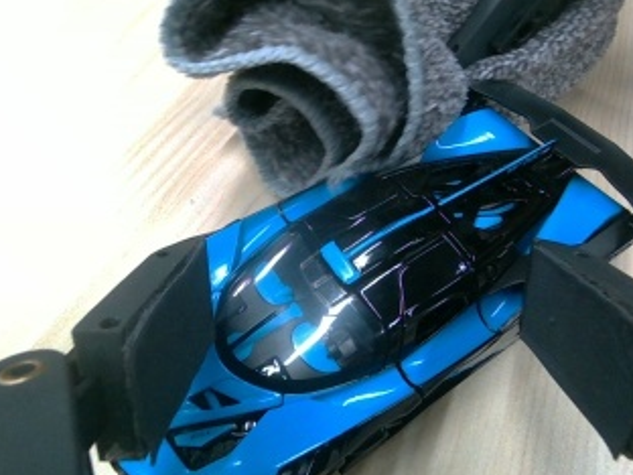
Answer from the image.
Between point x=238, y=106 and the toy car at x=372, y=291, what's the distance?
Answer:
2.5 inches
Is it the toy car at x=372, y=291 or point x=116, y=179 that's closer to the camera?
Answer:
the toy car at x=372, y=291
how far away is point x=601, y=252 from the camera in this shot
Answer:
4.1 inches
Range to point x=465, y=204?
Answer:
4.3 inches
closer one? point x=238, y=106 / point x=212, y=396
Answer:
point x=212, y=396
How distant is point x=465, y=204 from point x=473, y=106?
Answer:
1.7 inches
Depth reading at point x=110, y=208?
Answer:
6.0 inches
